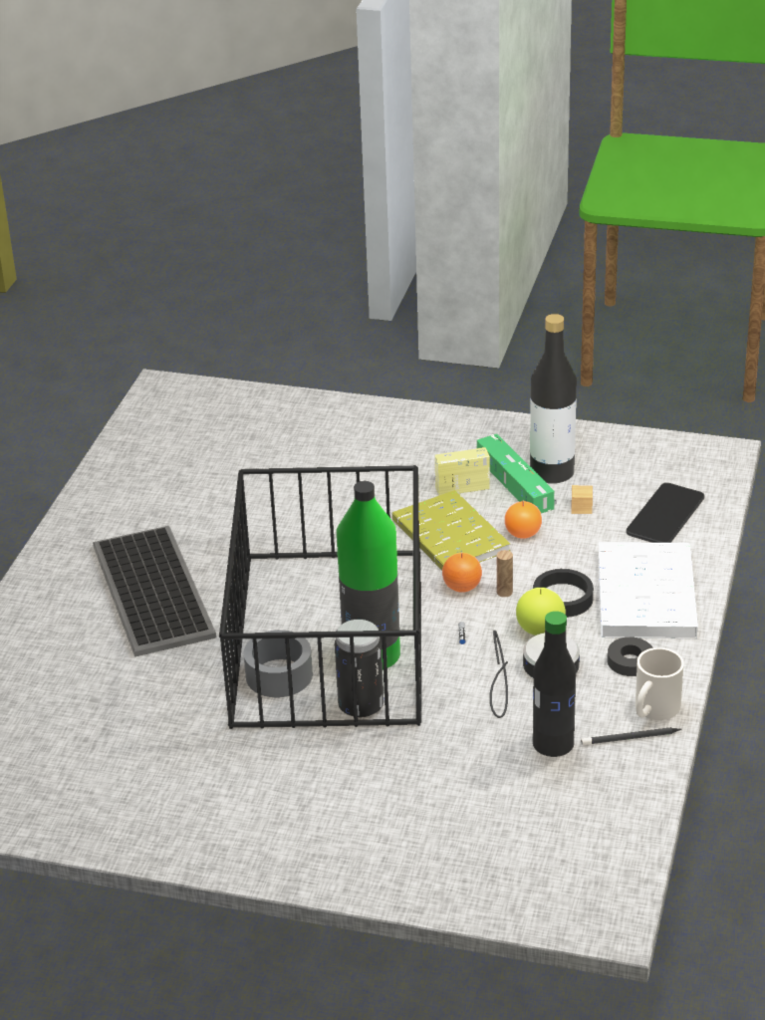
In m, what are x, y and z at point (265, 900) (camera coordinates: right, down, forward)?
(-0.156, 0.521, 2.778)

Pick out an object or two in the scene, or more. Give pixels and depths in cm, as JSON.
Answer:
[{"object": "bottle", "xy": [554, 691], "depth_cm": 291.4}, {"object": "box", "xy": [462, 471], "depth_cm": 349.7}]

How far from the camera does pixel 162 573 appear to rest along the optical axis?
3341 millimetres

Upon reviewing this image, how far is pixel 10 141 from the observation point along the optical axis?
609.0 cm

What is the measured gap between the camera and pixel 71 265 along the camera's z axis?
17.955 ft

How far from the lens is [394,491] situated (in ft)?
11.594

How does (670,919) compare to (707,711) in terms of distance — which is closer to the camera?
(670,919)

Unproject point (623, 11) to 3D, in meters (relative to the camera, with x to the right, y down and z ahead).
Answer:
(0.549, -1.138, 4.759)

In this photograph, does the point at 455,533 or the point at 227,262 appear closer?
the point at 455,533

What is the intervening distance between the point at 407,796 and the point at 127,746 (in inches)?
16.71

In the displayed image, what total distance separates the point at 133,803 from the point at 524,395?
217.5cm

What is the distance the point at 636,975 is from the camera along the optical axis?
2.674 metres

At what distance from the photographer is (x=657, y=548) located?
3339 mm

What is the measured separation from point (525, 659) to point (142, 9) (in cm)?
355.3

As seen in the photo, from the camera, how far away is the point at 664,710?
3032mm

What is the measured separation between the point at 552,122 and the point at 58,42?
5.242 feet

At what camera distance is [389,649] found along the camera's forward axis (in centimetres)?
314.1

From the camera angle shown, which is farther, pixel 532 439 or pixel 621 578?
pixel 532 439
